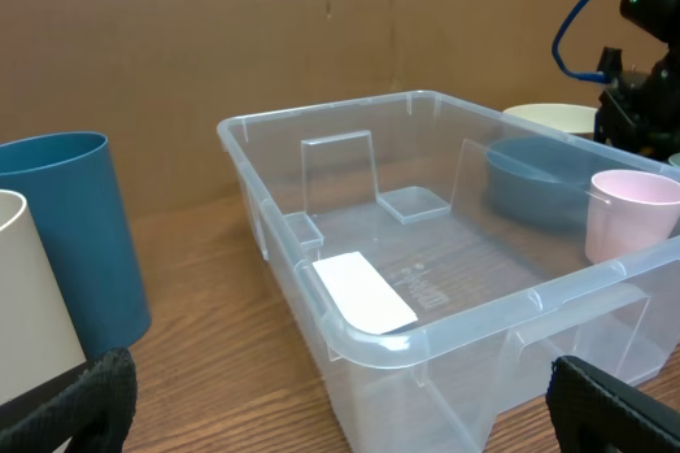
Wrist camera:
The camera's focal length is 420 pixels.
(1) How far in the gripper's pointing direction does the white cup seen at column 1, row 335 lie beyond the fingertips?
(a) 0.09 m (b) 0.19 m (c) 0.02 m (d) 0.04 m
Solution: a
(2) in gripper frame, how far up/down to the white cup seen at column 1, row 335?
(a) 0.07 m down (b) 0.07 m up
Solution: a
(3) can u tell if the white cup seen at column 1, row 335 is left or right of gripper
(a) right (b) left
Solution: b
